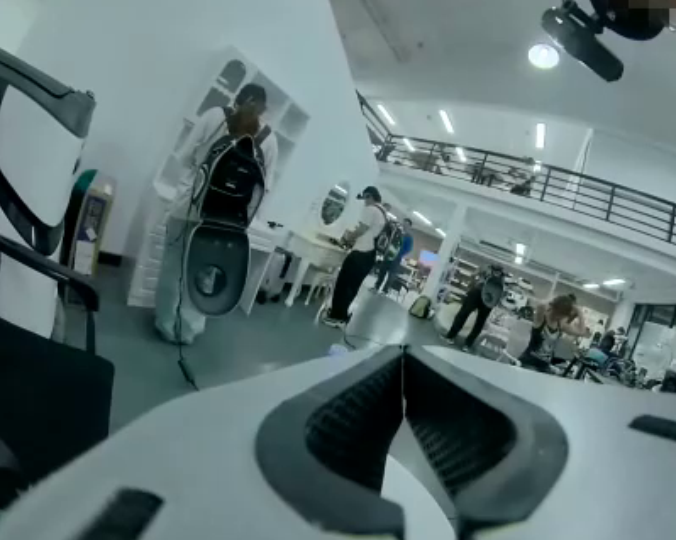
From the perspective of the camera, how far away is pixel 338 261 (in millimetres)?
3103

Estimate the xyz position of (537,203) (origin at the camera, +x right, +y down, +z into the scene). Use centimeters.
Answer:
(326.4, -100.0, 326.4)

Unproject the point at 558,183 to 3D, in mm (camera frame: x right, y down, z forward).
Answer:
(4128, -1520, 3478)

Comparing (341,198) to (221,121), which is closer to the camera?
(221,121)

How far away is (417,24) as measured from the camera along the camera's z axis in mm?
3719

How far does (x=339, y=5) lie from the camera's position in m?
3.994

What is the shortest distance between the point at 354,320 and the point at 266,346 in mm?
1437

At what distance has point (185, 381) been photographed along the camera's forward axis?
4.208 ft

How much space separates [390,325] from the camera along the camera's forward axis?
3.437m

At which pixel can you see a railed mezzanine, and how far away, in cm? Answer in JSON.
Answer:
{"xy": [570, 188], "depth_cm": 333.3}

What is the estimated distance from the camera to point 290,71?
6.275ft

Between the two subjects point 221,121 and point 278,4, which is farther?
point 278,4

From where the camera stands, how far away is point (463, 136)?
6396 mm

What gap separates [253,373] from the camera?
158.5 centimetres

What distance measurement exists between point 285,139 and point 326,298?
203.7 centimetres

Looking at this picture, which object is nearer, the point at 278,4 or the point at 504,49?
the point at 278,4

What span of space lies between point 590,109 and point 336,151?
510.8cm

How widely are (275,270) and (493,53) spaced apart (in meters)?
5.916
